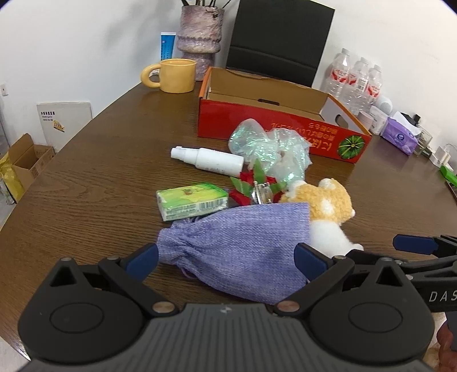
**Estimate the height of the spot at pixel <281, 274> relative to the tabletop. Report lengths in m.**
Its height is 0.021 m.

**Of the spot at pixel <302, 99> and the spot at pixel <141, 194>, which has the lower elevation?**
The spot at pixel <141, 194> is lower.

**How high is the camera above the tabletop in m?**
It's 0.188 m up.

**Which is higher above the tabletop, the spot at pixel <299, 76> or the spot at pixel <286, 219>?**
It's the spot at pixel <299, 76>.

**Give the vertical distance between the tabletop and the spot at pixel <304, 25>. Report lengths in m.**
It's 0.241 m up.

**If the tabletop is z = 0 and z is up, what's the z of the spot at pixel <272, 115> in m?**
Its height is 0.063 m.

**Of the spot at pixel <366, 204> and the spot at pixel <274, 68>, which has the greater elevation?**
It's the spot at pixel <274, 68>.

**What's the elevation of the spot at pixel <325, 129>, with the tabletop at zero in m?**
It's 0.060 m up.

